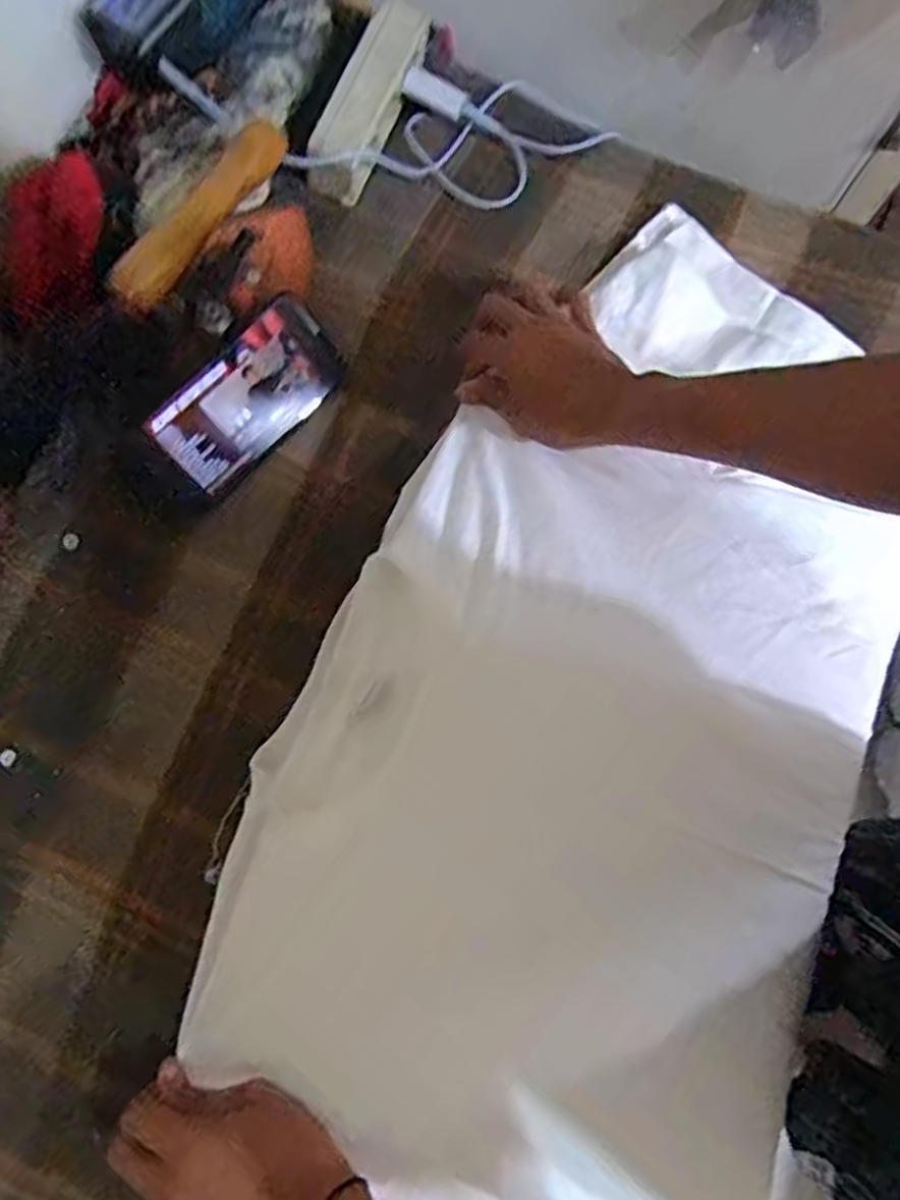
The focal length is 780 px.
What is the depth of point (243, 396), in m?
0.577
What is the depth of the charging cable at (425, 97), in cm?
63.5
